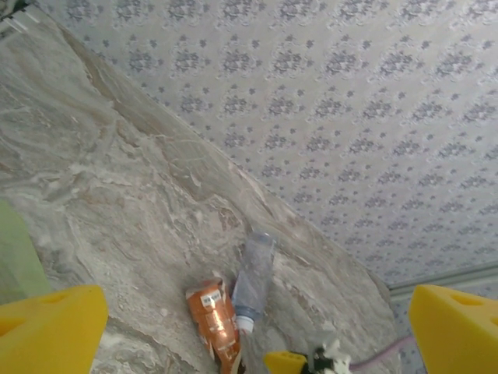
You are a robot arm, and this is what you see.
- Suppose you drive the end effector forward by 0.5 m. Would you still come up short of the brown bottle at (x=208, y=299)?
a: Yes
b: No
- b
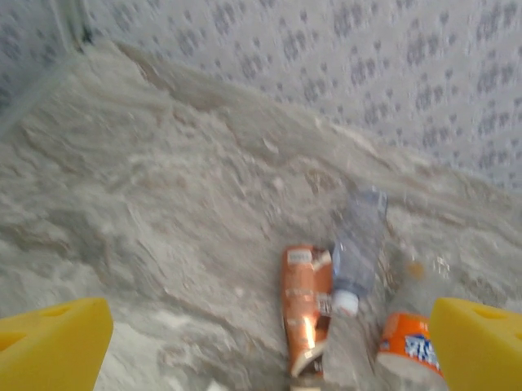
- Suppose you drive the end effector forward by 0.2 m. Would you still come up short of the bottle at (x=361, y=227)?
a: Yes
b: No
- a
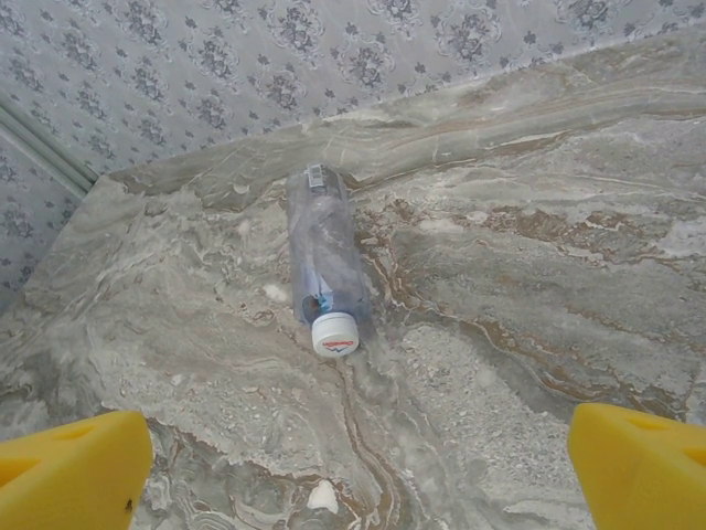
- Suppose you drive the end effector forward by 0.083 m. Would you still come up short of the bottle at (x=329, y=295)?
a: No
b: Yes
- b
